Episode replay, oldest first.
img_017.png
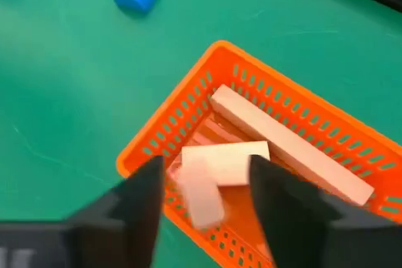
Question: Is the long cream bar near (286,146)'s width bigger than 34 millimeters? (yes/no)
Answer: no

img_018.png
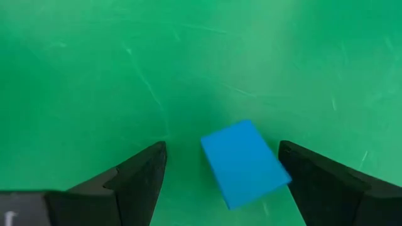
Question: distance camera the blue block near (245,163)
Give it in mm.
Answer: I'd say 92 millimeters.

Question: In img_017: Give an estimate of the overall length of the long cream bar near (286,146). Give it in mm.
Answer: About 117 millimeters, I think.

